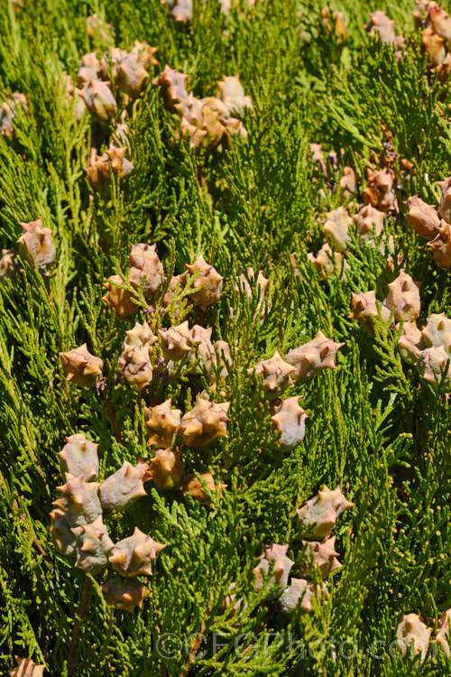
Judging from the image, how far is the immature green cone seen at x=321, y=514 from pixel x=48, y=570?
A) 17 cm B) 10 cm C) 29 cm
B) 10 cm
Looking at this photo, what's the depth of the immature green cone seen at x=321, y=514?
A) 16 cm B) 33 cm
B) 33 cm
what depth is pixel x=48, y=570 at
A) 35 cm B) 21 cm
A) 35 cm
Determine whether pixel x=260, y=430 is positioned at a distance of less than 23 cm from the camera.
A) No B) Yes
A) No
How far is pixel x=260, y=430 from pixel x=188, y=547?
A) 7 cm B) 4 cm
B) 4 cm
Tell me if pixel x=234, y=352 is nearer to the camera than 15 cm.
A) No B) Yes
A) No
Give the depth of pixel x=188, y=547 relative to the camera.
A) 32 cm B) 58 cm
A) 32 cm
